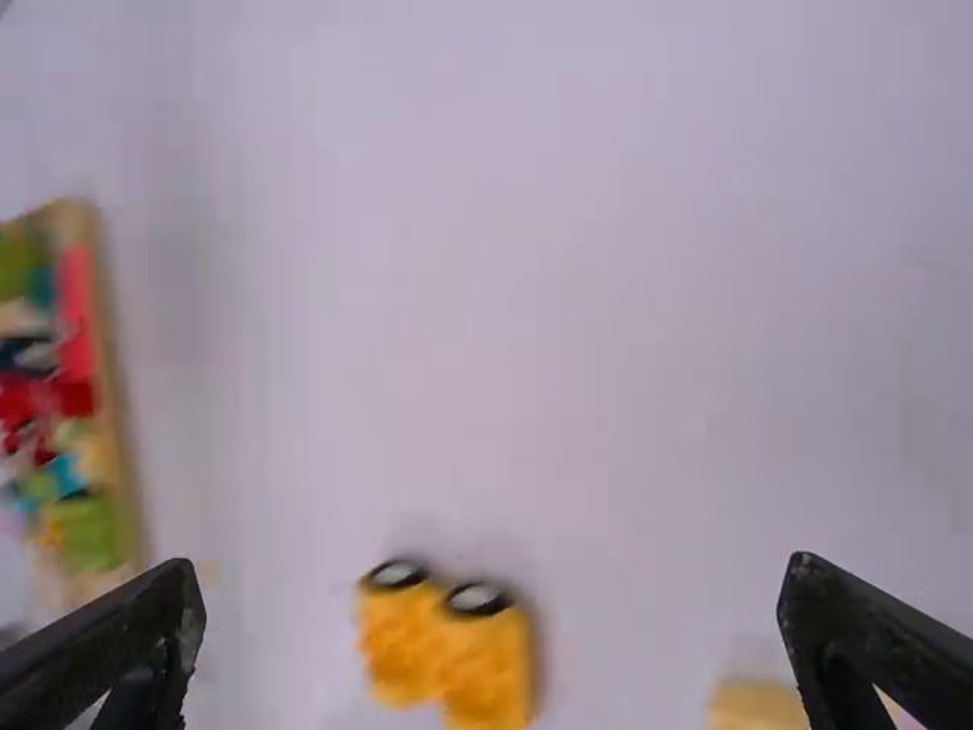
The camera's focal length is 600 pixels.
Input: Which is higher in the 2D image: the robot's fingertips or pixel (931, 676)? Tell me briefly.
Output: In the 2D image, the robot's fingertips appear higher than pixel (931, 676).
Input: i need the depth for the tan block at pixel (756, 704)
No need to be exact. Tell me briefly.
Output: About 19 cm.
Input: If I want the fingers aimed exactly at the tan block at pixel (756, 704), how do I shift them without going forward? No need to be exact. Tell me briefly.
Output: Just 9 cm right and 11 cm down.
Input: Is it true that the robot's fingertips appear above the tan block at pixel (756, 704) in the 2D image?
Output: Yes.
